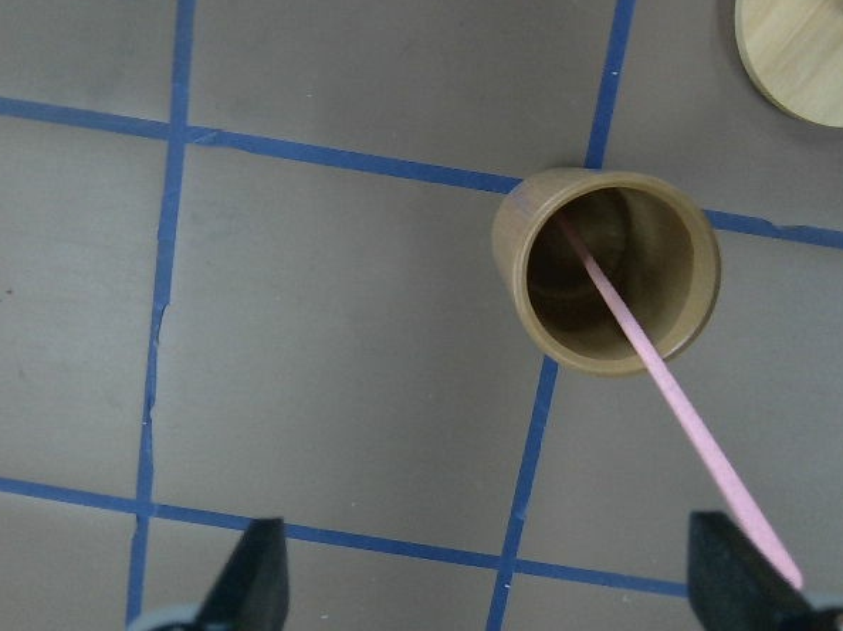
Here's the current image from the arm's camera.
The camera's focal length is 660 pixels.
What is the two-direction offset between the gripper axis and the tan wooden cylinder @ (x=515, y=254) (mm)? Positive means left and up.
(-20, +60)

How far is the thin pink chopstick @ (x=659, y=362) displaced vertically from the end effector's aim, in the end effector frame (mm)? Count up as positive.
+19

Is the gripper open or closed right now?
The gripper is open.

How far laterally do the gripper fingers have to travel to be aligned with the thin pink chopstick @ (x=659, y=362) (mm)? Positive means left.
-75

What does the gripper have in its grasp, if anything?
Nothing is in its grasp

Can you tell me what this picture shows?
A tan cup-like cylinder with a thin pink stick leaning out of it sits on a grey surface marked with a grid of blue lines, with part of a round wooden object in a corner.

How far is the thin pink chopstick @ (x=659, y=362) from where the picture was taken (mm)?
257

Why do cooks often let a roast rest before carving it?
Resting helps the meat keep more of its juices when it is cut.

